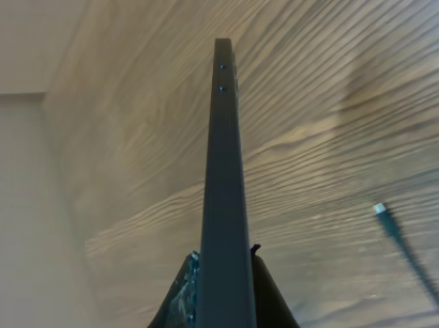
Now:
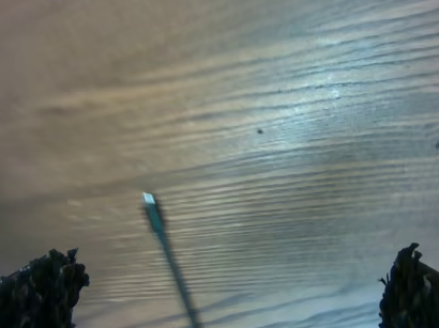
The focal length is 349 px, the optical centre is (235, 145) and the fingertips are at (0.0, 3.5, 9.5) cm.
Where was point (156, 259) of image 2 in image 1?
[398, 261]
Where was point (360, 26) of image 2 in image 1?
out of view
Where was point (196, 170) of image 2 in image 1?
[419, 177]
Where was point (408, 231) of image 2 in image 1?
out of view
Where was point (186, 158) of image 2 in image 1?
[407, 167]
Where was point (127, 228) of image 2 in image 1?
[365, 234]
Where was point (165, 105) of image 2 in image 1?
[375, 123]
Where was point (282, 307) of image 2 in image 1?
out of view
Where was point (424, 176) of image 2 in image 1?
out of view
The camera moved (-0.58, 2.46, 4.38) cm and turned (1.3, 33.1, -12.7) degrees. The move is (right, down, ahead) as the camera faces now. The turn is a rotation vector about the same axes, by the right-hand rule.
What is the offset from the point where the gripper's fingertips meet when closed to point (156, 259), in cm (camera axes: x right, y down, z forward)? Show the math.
Same point in image 1: (398, 261)
Lens distortion: small, but there's too little parallax to triangulate reliably
Depth ≈ 24.9 cm
Right of the camera = (x - centre x) · depth / focal length = (156 - 235) · 24.9 / 349 = -5.6 cm
Down from the camera = (y - centre y) · depth / focal length = (259 - 145) · 24.9 / 349 = 8.1 cm
From the fingertips = (right, down, depth) - fingertips = (-5.6, 8.1, 24.9) - (0.0, 3.5, 9.5) = (-5.6, 4.6, 15.4) cm
Would the fingertips close on that exact spot? no
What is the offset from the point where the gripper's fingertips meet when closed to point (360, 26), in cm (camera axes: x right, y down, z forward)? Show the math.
Same point in image 1: out of view, so can't triangulate
Depth ≈ 21.3 cm
Right of the camera ≈ 7.7 cm
Down from the camera ≈ -7.4 cm
From the fingertips = (right, down, depth) - fingertips = (7.7, -7.4, 21.3) - (0.0, 3.5, 9.5) = (7.7, -10.9, 11.8) cm
Would the fingertips close on that exact spot? no
